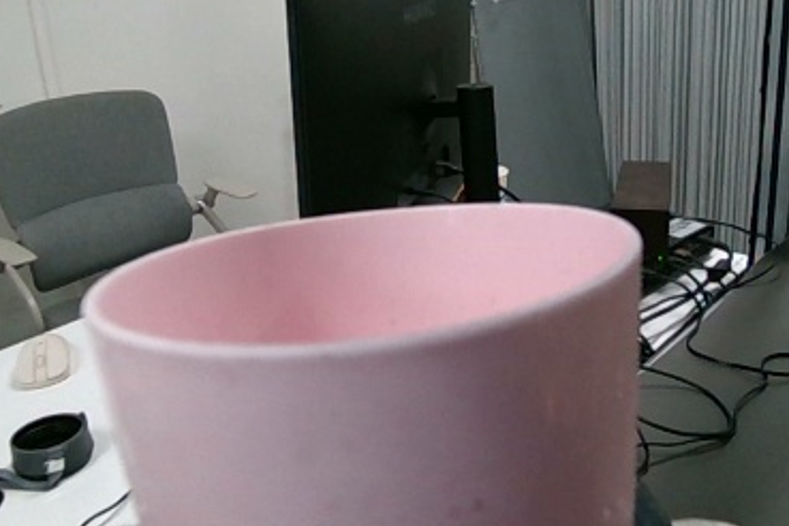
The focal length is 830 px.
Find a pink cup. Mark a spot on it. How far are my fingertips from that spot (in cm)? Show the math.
Where the fingertips would meet: pixel (425, 506), depth ~ 16.4 cm
Pink cup: pixel (373, 407), depth ~ 7.9 cm
Ahead = object depth - fingertip depth = 7.9 - 16.4 = -8.5 cm
Right of the fingertips ~ 0.0 cm
Down from the fingertips ~ -4.2 cm
Total distance = sqrt(ahead**2 + right**2 + down**2) = sqrt((-8.5)**2 + 0.0**2 + (-4.2)**2) = 9.5 cm
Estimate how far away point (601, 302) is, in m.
0.09
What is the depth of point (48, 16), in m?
2.10
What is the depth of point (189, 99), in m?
2.43
